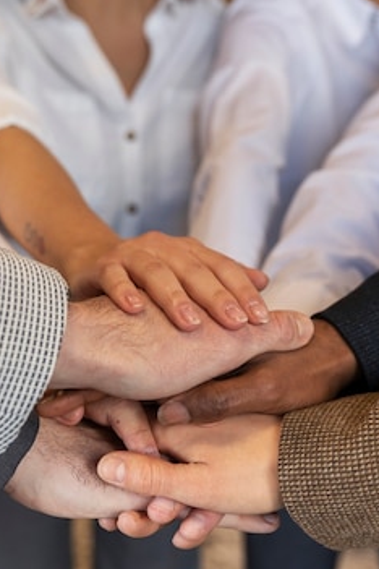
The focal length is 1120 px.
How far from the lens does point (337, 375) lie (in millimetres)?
1164

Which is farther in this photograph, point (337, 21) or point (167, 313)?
point (337, 21)

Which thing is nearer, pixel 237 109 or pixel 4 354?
pixel 4 354

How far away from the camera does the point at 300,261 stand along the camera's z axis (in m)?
1.40

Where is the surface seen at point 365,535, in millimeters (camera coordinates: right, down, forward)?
(162, 230, 1049)

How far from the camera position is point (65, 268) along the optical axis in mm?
1365

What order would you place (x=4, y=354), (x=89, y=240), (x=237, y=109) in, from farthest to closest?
(x=237, y=109), (x=89, y=240), (x=4, y=354)

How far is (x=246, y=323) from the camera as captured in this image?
3.75ft

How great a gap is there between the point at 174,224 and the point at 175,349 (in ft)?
2.44

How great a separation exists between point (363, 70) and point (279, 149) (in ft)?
0.92

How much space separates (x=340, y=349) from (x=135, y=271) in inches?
9.3

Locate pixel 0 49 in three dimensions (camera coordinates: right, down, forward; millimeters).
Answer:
(-297, -368, 1742)

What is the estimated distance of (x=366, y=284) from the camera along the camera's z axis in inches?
47.7

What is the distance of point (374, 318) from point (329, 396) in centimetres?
9

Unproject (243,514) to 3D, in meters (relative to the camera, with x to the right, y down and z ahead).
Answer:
(0.05, 0.23, 1.14)

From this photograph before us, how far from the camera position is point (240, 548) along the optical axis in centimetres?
315

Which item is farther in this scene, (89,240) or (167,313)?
(89,240)

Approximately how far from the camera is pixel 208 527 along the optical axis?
1.13 meters

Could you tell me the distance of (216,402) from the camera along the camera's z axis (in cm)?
112

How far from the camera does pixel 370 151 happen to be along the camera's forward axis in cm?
153

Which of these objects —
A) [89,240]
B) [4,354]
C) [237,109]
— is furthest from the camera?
[237,109]

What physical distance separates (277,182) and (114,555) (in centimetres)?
66
